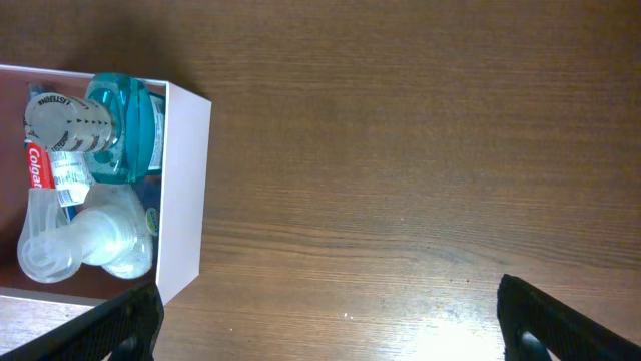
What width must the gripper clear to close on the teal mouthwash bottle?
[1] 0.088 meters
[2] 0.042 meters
[1] 0.088 meters
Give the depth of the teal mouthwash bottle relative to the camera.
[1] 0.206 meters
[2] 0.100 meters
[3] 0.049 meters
[1] 0.206 meters
